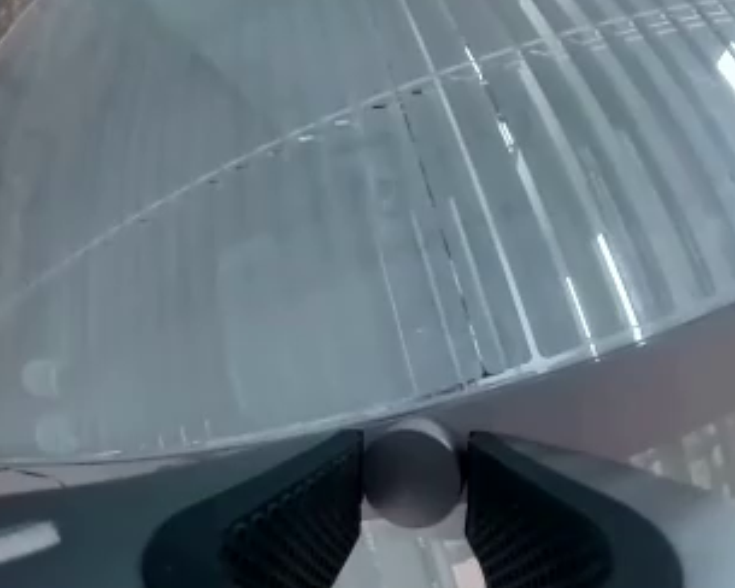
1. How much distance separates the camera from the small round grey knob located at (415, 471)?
~0.099 m
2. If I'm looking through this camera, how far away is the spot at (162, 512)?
~0.061 m
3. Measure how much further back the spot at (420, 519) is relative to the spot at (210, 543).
~0.042 m
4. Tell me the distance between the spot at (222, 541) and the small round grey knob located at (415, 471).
~0.058 m
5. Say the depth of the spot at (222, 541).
~0.058 m
